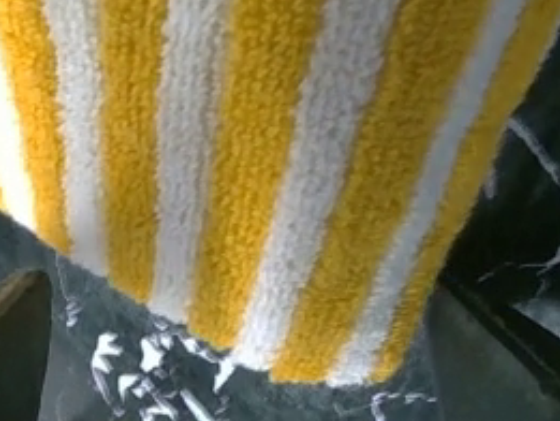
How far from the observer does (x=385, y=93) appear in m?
0.096

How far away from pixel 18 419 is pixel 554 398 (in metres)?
0.078

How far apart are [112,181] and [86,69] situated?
0.061 feet

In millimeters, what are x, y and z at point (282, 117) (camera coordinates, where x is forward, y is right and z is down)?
(104, 0, -12)

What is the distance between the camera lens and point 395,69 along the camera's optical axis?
9.3 cm

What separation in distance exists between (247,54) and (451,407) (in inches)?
2.67

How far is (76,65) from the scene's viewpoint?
114mm

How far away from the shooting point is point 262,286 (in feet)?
0.405

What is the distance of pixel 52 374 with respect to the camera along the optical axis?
0.280 metres

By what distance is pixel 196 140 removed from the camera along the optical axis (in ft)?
0.373

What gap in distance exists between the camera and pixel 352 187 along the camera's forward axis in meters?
0.107

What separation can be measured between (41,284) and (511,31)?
0.089 meters

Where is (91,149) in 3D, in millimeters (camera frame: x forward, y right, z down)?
(123, -28, -9)

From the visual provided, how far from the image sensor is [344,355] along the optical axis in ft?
0.432

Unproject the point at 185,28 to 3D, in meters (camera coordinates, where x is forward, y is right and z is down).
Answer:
(0.102, -0.012, -0.022)

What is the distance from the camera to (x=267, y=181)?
112 millimetres
